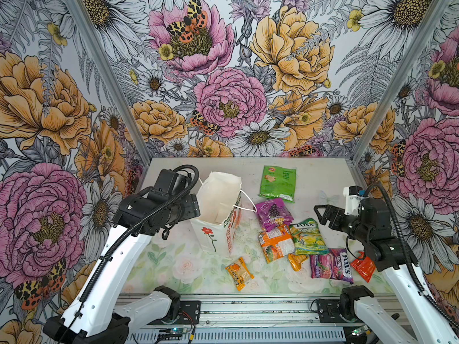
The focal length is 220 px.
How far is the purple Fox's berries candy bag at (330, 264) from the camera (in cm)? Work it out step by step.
Edge pixels: (309, 264), (350, 264)
Actual span ≈ 15.2 cm
Span in pixels = 350 − 309 = 41 px
Distance = focal length × actual span / span in pixels = 220 × 15.2 / 41 = 81.6 cm
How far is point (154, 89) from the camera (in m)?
0.95
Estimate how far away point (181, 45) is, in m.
0.83
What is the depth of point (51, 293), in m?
0.64
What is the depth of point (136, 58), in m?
0.85
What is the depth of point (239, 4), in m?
0.74
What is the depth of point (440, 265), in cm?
75.5
